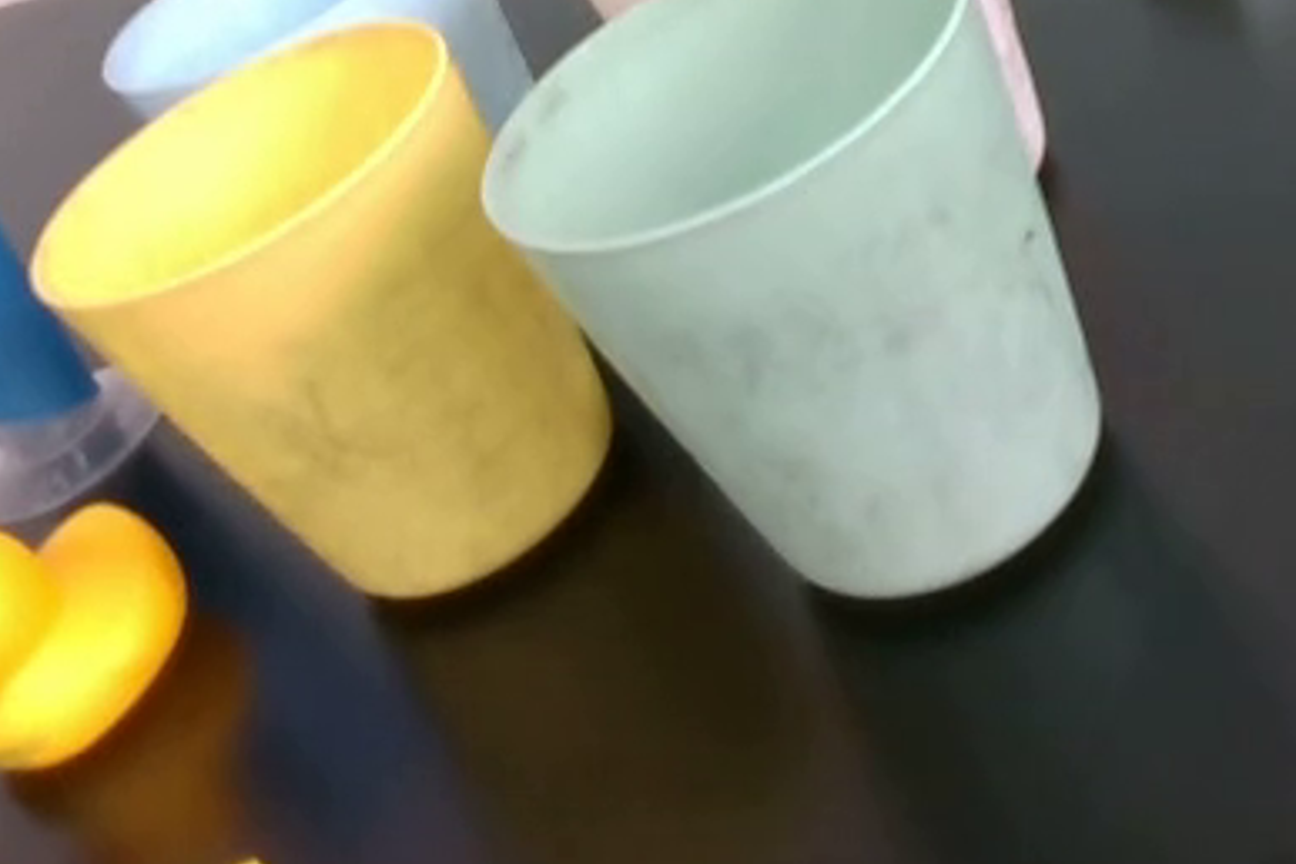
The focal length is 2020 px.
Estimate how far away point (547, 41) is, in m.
0.527
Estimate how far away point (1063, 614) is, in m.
0.275
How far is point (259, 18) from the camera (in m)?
0.388
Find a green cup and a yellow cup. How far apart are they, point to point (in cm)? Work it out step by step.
Green cup: pixel (785, 226), depth ≈ 24.0 cm
Yellow cup: pixel (286, 259), depth ≈ 29.1 cm
Gap across the image ≈ 7.4 cm
Depth gap = 29.1 - 24.0 = 5.1 cm
Distance = √(gap across the image² + depth gap²) = √(7.4² + 5.1²) = 9.0 cm
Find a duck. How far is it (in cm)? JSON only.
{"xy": [35, 648], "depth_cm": 35.0}
